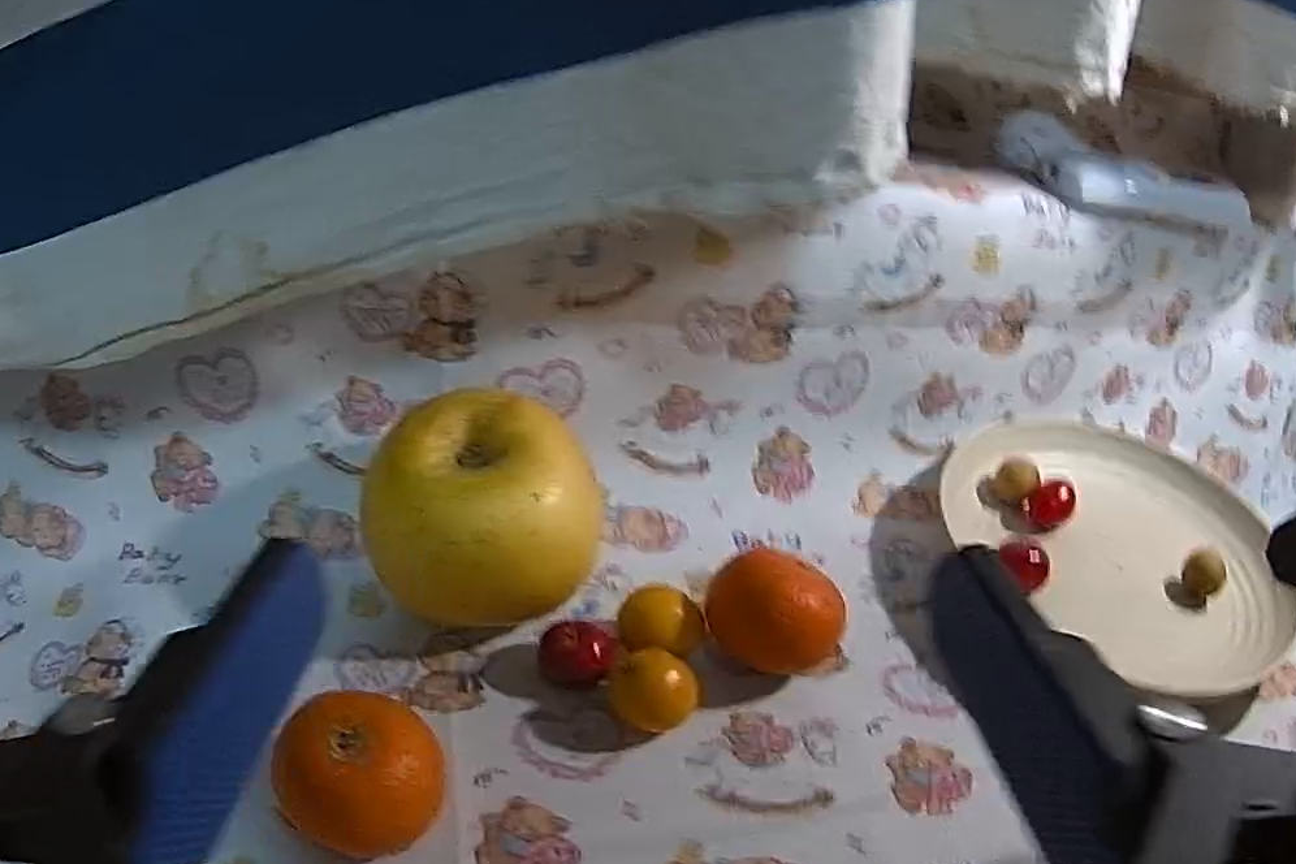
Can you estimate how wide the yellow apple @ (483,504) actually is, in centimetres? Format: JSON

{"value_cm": 8.2}

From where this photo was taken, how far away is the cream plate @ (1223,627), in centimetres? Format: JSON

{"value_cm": 26.8}

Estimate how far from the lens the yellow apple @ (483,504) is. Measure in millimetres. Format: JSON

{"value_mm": 240}

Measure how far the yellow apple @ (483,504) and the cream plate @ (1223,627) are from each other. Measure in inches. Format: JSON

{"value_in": 12.9}

